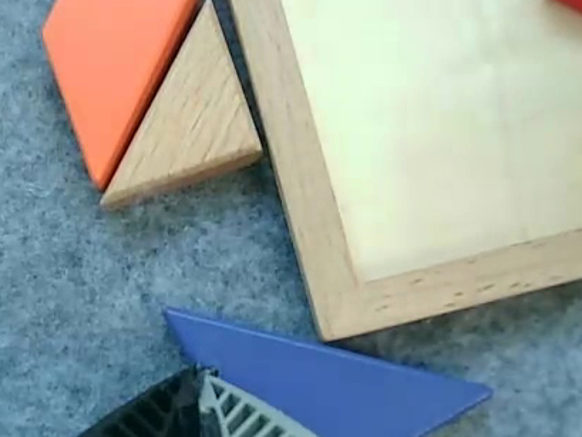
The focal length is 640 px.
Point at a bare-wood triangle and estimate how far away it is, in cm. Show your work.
Position in the image: (189, 120)
Edge pixels: (152, 100), (260, 157)
Apparent size = √((260 − 152)² + (157 − 100)²) = 122 px
True size ≈ 2.5 cm
Distance from the camera = focal length × true size / apparent size = 640 × 2.5 / 122 = 13.1 cm
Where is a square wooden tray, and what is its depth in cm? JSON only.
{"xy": [305, 164], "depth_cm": 12.6}
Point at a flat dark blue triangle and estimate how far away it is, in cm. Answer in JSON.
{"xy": [339, 392], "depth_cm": 12.1}
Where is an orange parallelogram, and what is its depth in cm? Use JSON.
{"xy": [124, 49], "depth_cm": 12.9}
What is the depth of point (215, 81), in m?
0.128
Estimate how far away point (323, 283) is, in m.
0.123
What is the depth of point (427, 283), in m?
0.122
